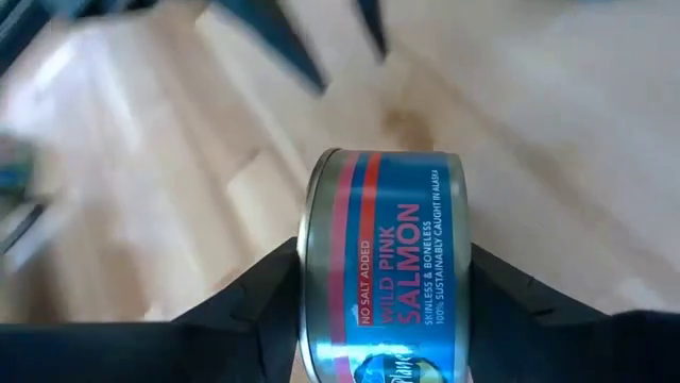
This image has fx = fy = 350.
Would you say point (277, 71) sits under 10 cm away from the camera? (Y/N)
N.
Seen from the camera, which is farther off, point (70, 279) or point (304, 183)?
point (70, 279)
What's the camera depth reading for point (206, 338) in centimeters? Just the number.
4.1
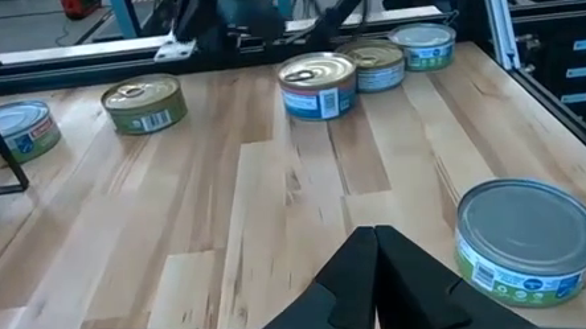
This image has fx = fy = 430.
Would you say point (402, 60) sits under 30 cm away from the camera? (Y/N)
N.
Seen from the camera, which is farther off, point (105, 57) or point (385, 176)?
point (105, 57)
What's the camera depth reading for point (102, 147) in centimeters? Just the number.
46.7
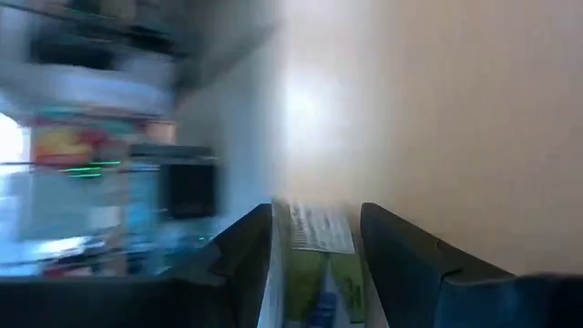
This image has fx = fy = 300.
Would you say point (556, 253) sits under 20 cm away from the camera? (Y/N)
Y.
Seen from the camera, which is farther off, point (492, 291) or point (451, 114)?
point (451, 114)
What's the camera depth reading for point (546, 111) in centimeters? Just the number.
7.8
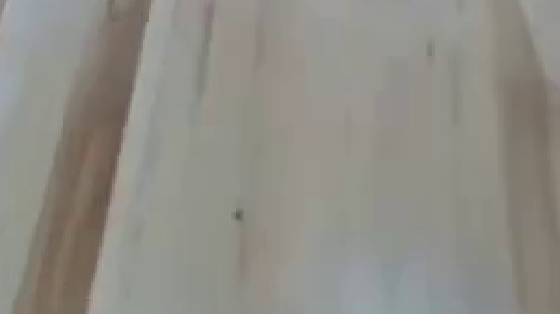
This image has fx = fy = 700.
Would you say point (267, 11) sits under 8 cm away from the camera? (Y/N)
N.
Seen from the camera, which is farther off, point (349, 278) or point (457, 18)?
point (457, 18)
What's the camera depth reading for point (401, 27) in centimeters? Just the number.
18.0
